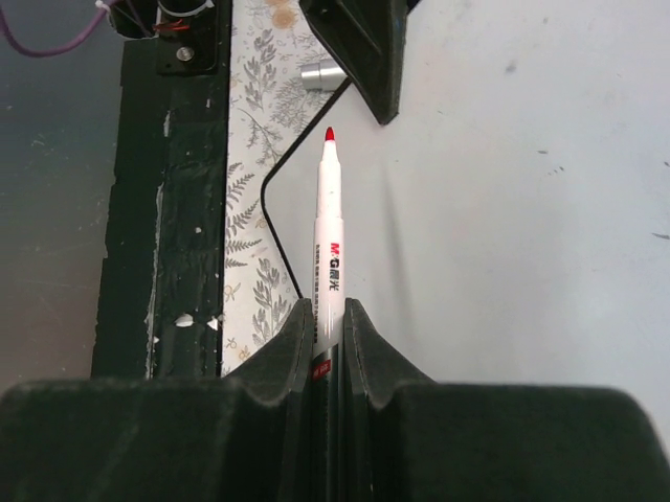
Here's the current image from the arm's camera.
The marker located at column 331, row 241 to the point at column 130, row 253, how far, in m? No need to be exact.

0.35 meters

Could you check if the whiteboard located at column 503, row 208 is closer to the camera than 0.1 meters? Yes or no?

no

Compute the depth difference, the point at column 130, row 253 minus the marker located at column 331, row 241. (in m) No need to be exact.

0.28 meters

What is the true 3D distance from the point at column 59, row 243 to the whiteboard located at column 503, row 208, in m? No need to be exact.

0.42 meters

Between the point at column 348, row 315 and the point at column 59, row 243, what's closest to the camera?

the point at column 348, row 315

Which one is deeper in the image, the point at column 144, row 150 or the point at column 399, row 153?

the point at column 144, row 150

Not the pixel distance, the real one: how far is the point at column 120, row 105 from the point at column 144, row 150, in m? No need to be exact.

0.07 meters

